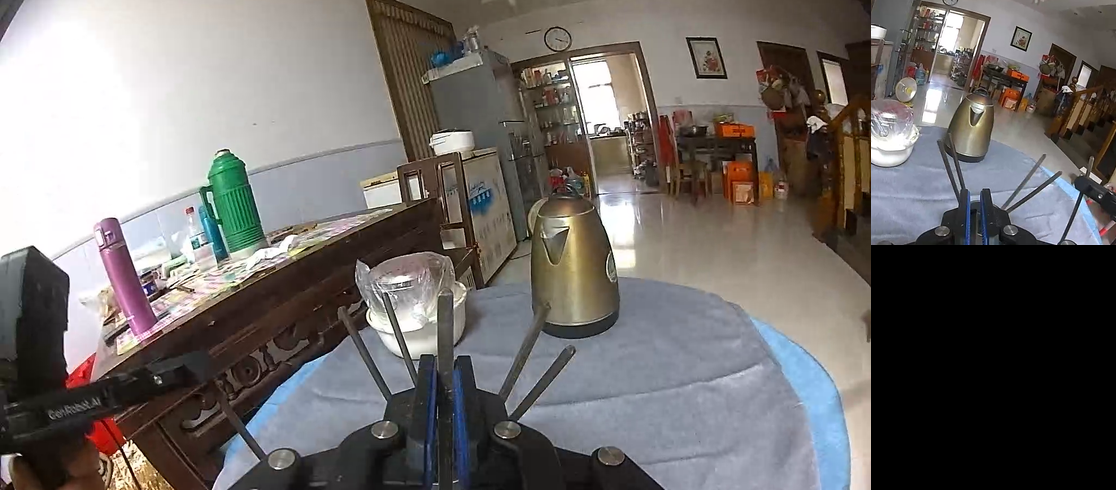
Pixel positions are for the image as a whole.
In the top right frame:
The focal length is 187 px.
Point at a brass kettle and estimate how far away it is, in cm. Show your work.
Position in the image: (972, 129)
Edges: (963, 161), (977, 89)
Size in pixels = √((977 - 963)² + (161 - 89)²) = 73 px
Actual size ≈ 24.0 cm
Depth = focal length × actual size / size in pixels = 187 × 24.0 / 73 = 61.5 cm
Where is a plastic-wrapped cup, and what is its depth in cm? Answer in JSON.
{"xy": [885, 138], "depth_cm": 42.3}
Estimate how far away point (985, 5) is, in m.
3.596
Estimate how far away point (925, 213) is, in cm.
39.0
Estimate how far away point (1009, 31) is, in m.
4.002
